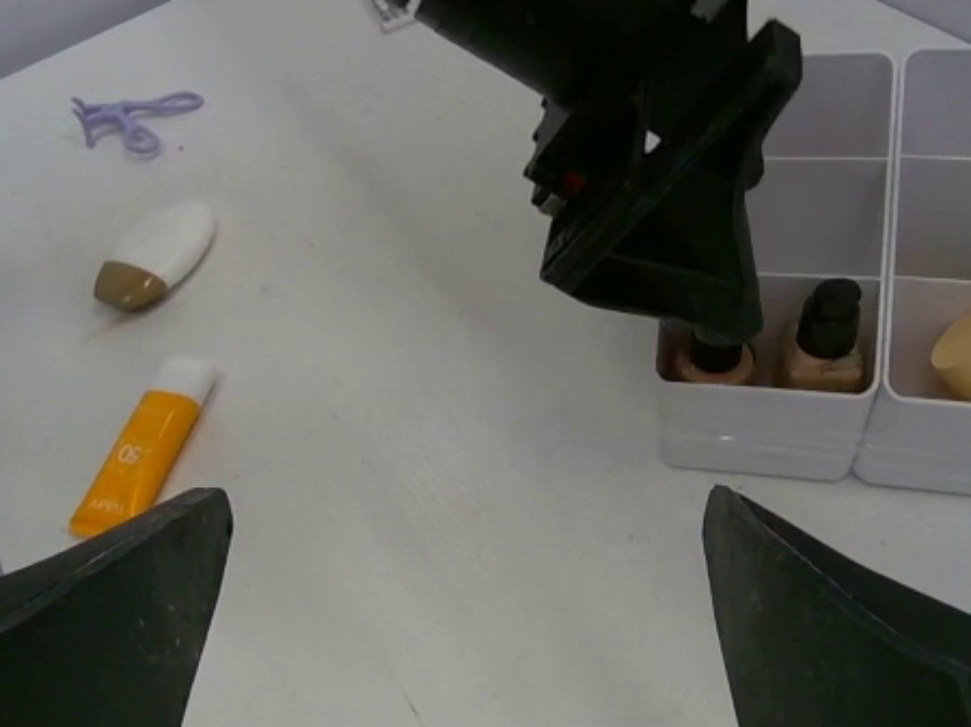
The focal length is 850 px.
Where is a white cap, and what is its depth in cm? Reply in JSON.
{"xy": [190, 378], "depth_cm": 49.5}
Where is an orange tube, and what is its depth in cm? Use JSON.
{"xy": [147, 447], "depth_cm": 46.8}
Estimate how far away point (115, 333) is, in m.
0.554
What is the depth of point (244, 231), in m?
0.592
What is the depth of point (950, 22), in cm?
58.5
